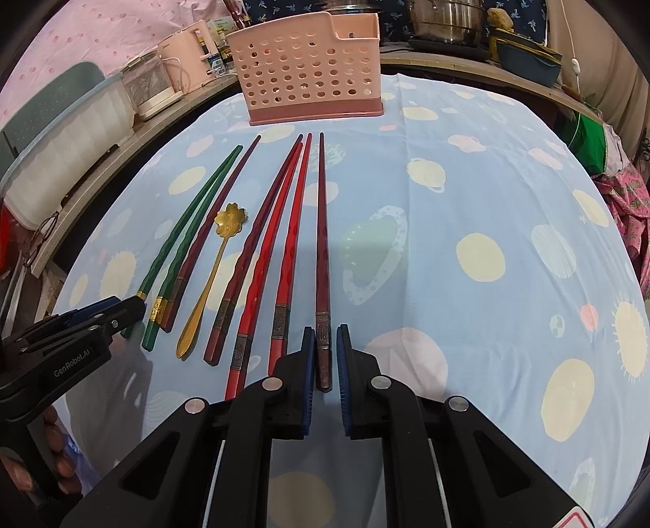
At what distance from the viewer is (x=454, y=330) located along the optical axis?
11.4cm

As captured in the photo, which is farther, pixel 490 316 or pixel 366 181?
pixel 366 181

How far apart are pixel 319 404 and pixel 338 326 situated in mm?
41

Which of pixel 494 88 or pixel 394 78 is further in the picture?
pixel 494 88

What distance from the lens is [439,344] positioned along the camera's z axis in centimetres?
11.2

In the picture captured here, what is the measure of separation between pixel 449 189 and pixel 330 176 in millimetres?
97

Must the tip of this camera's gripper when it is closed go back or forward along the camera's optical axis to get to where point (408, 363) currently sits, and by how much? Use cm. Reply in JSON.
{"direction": "back", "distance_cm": 1.8}

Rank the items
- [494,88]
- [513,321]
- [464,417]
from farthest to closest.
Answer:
[494,88]
[513,321]
[464,417]

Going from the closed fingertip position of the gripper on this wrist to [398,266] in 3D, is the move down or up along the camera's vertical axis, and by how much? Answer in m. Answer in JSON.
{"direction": "up", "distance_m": 0.040}

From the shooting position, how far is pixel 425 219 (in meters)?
0.16

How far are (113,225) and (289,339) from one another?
303mm

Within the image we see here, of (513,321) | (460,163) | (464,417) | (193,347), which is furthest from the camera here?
(460,163)

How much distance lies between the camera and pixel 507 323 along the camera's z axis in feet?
0.36

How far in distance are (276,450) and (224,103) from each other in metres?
0.58

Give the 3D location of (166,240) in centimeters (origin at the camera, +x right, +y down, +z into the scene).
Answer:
(-14.3, -2.9, 19.1)

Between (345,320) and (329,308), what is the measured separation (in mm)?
11

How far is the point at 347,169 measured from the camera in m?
0.20

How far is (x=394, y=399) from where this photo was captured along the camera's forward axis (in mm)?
62

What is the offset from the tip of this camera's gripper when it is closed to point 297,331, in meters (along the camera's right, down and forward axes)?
(-0.017, -0.006, 0.001)

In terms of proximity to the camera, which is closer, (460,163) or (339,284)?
(339,284)

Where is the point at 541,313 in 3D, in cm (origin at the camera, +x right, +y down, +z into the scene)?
(12.6, 2.4, 10.6)

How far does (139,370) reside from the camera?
0.420ft

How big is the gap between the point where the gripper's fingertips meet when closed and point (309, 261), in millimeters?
51

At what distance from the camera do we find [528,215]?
14.4cm

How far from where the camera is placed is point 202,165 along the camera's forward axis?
25.7 cm

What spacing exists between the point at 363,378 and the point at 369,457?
0.05m

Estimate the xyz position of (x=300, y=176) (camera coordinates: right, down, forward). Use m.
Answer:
(-0.023, -0.082, 0.203)
